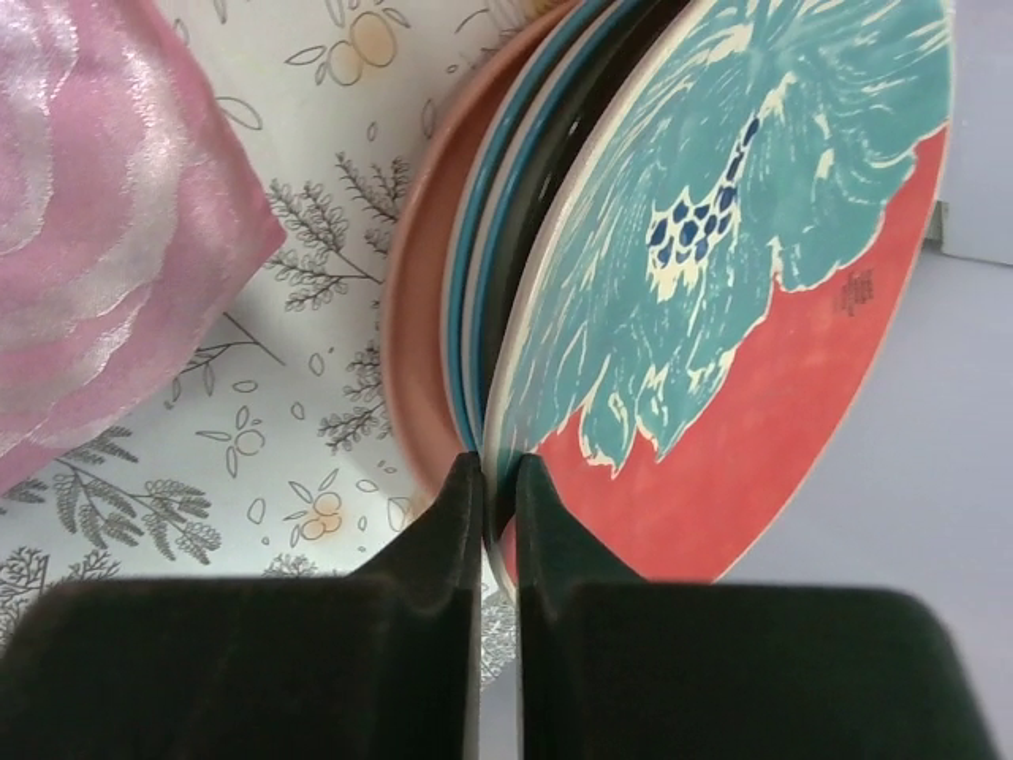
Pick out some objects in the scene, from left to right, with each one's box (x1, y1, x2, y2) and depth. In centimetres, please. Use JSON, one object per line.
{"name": "pink cloth", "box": [0, 0, 283, 494], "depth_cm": 11.6}
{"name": "brown plate", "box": [381, 6, 567, 496], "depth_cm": 18.3}
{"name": "blue plate", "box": [442, 0, 611, 450], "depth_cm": 14.9}
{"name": "blue plate", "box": [459, 0, 646, 442], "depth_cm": 14.3}
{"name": "black plate", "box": [475, 0, 689, 420], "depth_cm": 13.9}

